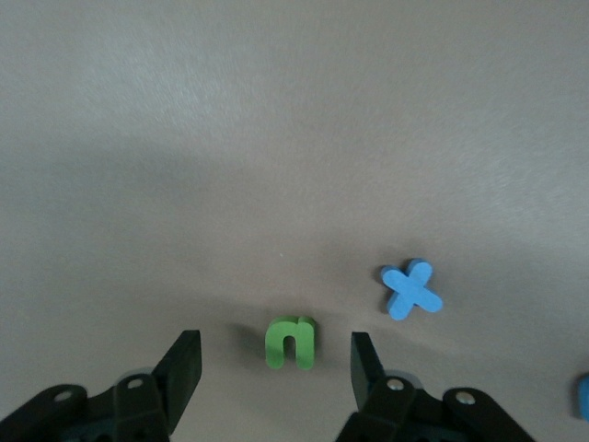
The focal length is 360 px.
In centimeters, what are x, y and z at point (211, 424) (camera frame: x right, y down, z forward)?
(-4.5, 10.4, 18.6)

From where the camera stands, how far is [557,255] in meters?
0.162

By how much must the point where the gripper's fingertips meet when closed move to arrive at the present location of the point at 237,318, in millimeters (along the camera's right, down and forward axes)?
(-19, -16, 13)

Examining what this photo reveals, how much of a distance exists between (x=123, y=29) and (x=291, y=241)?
0.413 feet

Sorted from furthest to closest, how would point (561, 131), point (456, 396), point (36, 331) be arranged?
point (36, 331), point (561, 131), point (456, 396)

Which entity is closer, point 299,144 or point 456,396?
point 456,396

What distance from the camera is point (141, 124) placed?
169mm

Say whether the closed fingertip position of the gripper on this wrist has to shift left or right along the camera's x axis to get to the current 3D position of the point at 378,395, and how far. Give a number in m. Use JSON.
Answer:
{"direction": "right", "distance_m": 0.035}

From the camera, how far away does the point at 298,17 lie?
15.8cm

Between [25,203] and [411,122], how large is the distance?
193 mm

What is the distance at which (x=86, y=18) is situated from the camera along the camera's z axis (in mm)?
165

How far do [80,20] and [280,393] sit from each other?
0.204 metres

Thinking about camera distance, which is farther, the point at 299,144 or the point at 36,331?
the point at 36,331

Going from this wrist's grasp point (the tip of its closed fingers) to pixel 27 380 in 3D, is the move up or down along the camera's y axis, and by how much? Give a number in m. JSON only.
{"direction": "down", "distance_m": 0.022}

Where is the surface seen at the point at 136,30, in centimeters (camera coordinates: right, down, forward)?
(-7.5, -9.0, 16.4)

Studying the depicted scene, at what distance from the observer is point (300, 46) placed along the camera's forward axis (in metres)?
0.159

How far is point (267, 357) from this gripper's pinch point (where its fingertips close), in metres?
0.007

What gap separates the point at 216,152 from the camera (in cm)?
16.8

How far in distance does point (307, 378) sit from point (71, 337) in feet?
0.411

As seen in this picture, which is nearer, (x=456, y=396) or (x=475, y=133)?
(x=456, y=396)

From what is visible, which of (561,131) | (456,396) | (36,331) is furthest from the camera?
(36,331)

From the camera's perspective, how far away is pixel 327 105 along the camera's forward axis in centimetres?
16.2

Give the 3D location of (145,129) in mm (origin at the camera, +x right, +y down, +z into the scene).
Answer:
(-72, -46, 169)

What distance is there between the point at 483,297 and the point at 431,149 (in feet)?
0.243

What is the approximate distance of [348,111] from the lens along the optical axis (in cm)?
16.1

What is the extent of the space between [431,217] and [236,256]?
9.3cm

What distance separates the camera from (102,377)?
0.613 feet
